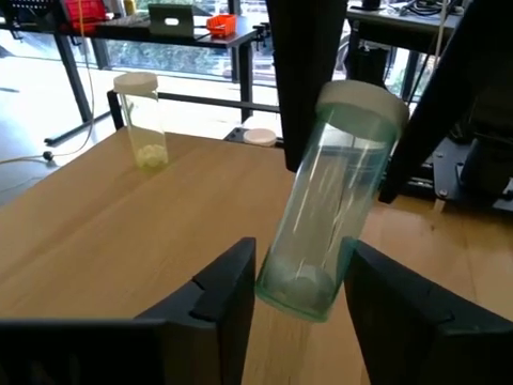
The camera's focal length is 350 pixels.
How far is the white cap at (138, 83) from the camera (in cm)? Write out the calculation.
Actual size ≈ 2.6 cm
Edges: (114, 83), (157, 83)
Size in pixels = 157 - 114 = 43 px
Depth = focal length * actual size / size in pixels = 350 * 2.6 / 43 = 21.2 cm
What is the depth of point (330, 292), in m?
0.096
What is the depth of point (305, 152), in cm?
10.3
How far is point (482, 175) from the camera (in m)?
0.430
